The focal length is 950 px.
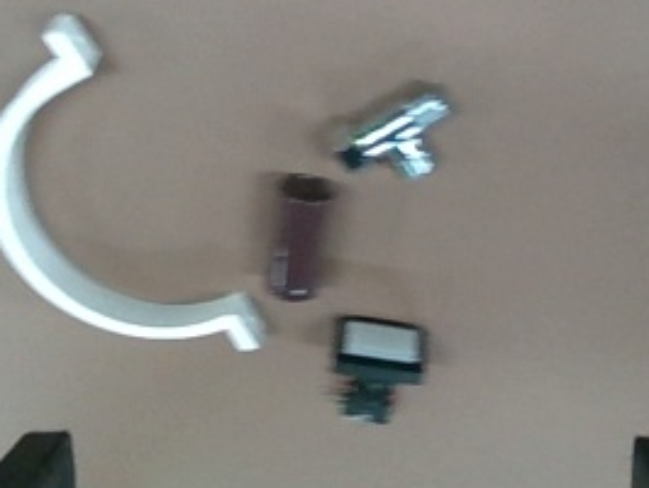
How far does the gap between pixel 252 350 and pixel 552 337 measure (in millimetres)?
170

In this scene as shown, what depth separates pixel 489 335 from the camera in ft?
1.77

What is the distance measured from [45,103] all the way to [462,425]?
0.30 metres

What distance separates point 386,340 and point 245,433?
117 mm

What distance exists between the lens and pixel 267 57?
1.526ft

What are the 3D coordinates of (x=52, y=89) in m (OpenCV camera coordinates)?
(-0.131, -0.076, 0.467)

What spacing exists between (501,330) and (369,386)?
0.262 ft

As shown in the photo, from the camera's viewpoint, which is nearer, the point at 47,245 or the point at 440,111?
the point at 440,111

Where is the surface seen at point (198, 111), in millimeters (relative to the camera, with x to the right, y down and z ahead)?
(-63, -68, 482)

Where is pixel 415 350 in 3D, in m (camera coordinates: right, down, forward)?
(0.050, 0.057, 0.520)

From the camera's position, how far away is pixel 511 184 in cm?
49.1

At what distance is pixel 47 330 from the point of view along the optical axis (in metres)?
0.56

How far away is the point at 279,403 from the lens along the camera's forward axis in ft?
1.87

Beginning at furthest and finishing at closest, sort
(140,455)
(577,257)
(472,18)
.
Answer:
(140,455), (577,257), (472,18)

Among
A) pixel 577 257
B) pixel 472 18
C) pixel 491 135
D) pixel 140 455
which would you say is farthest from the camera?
pixel 140 455

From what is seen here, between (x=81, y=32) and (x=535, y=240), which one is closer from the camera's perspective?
(x=81, y=32)

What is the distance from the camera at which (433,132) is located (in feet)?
1.57

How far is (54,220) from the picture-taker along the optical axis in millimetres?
520

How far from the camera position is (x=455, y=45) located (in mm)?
455

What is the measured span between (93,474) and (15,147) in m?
0.22

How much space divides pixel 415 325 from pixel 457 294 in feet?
0.10

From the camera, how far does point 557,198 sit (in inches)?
19.41
